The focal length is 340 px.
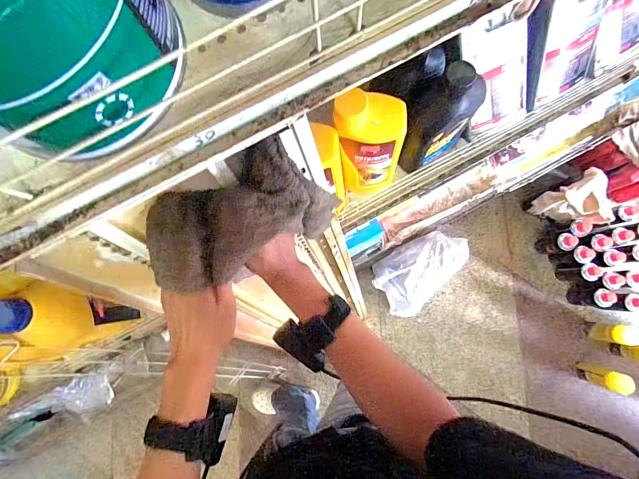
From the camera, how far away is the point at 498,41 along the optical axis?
51.9cm

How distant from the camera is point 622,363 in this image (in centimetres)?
131.2

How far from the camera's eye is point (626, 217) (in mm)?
1279

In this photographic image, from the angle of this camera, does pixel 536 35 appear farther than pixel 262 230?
Yes

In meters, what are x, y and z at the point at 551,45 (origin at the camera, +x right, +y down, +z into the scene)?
(0.370, -0.310, 0.545)

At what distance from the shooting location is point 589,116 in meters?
1.291

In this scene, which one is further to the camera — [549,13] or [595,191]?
[595,191]

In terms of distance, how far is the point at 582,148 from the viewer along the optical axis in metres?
1.307

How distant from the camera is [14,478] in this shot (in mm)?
1439

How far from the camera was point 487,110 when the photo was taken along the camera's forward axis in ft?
1.905

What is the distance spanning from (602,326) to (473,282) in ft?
1.583

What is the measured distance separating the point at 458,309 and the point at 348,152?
1173mm

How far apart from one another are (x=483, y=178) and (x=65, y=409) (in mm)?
1698

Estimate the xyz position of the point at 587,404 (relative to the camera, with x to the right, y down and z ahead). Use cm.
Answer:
(107.6, 66.3, 136.9)

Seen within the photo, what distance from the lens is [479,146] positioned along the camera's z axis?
0.629 metres

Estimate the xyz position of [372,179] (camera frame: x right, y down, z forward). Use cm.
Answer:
(8.8, -9.9, 56.5)

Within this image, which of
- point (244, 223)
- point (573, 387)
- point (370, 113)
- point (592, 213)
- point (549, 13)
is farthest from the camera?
point (573, 387)

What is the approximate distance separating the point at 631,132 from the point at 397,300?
1071 millimetres

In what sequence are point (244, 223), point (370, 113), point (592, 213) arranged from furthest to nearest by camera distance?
1. point (592, 213)
2. point (370, 113)
3. point (244, 223)

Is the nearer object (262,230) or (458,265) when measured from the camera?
(262,230)

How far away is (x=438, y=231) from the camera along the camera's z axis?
4.159 ft

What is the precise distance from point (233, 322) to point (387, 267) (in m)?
0.888

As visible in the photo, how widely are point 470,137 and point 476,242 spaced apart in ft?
3.183
